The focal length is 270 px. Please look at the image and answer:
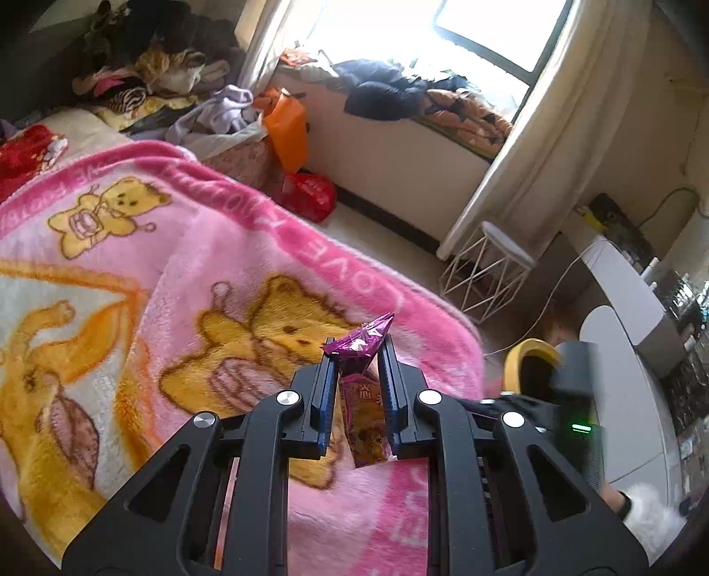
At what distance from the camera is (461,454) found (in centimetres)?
5.4

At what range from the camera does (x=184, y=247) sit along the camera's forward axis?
26.4 centimetres

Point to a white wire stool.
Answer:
[496,262]

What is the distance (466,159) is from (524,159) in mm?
318

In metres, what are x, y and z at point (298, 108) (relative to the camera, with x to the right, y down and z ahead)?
(-0.285, -0.874, 1.155)

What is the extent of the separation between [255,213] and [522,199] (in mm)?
1280

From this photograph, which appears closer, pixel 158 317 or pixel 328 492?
pixel 328 492

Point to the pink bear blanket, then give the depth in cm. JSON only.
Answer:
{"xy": [213, 248], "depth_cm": 29.1}

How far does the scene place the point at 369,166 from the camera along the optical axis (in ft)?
4.692

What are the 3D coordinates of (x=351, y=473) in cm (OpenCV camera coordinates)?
(-0.3, 15.6, 18.3)

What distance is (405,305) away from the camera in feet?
1.182

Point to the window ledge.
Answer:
(461,142)

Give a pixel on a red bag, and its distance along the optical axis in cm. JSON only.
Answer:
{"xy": [310, 195], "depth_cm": 133.4}

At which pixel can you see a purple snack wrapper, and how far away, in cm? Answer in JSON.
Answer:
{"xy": [364, 401], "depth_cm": 11.0}

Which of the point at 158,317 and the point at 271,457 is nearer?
the point at 271,457

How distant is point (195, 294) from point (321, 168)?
57.57 inches

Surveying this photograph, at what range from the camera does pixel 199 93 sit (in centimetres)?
105.8

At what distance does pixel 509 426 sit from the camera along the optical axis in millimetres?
61

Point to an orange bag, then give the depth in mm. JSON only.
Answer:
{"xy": [286, 129], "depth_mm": 1154}

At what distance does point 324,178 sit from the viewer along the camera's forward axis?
4.910 ft

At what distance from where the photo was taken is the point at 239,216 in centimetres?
35.7

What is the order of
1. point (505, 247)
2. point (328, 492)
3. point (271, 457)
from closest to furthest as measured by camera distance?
point (271, 457)
point (328, 492)
point (505, 247)

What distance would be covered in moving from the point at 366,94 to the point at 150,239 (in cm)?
132.0
